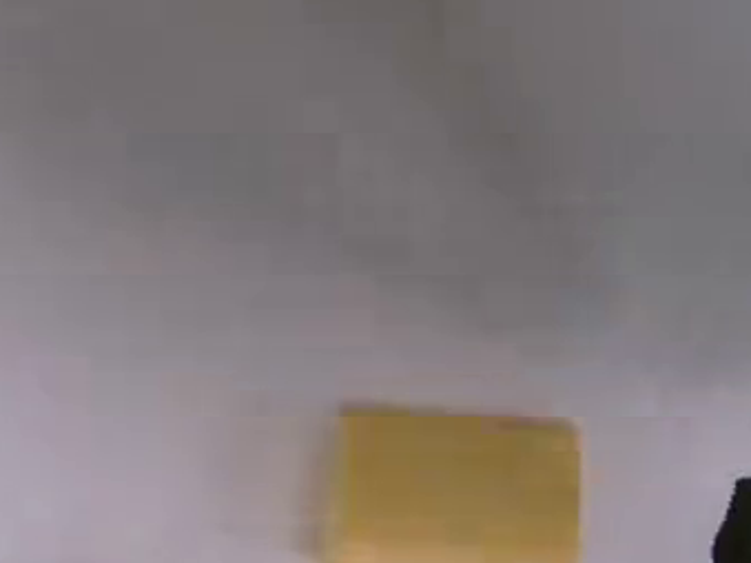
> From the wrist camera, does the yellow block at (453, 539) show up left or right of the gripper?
right
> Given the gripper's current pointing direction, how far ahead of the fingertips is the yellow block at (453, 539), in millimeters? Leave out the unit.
13
